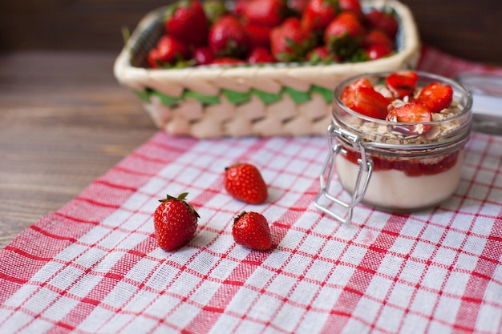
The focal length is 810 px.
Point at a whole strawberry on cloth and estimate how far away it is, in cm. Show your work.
Location: (175, 222)
Edges: (169, 251), (180, 194)
Span in pixels = sqrt((180 - 169)**2 + (251 - 194)**2) = 58 px
Physical span ~ 3.4 cm
Depth = focal length * physical span / span in pixels = 810 * 3.4 / 58 = 47.5 cm
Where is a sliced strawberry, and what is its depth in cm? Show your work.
Location: (369, 102)
Edges: (354, 95), (386, 110)
Span in pixels = sqrt((386 - 354)**2 + (110 - 95)**2) = 35 px
Physical span ~ 2.2 cm
Depth = focal length * physical span / span in pixels = 810 * 2.2 / 35 = 50.9 cm
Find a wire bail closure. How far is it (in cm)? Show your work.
Location: (330, 169)
Edges: (338, 220), (347, 131)
Span in pixels = sqrt((347 - 338)**2 + (220 - 131)**2) = 89 px
Physical span ~ 5.5 cm
Depth = focal length * physical span / span in pixels = 810 * 5.5 / 89 = 50.1 cm
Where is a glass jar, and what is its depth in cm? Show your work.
Location: (393, 154)
Edges: (314, 199), (470, 124)
Span in pixels = sqrt((470 - 314)**2 + (199 - 124)**2) = 173 px
Physical span ~ 10.5 cm
Depth = focal length * physical span / span in pixels = 810 * 10.5 / 173 = 49.2 cm
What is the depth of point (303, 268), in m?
0.466
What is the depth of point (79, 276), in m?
0.467
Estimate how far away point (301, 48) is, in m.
0.615
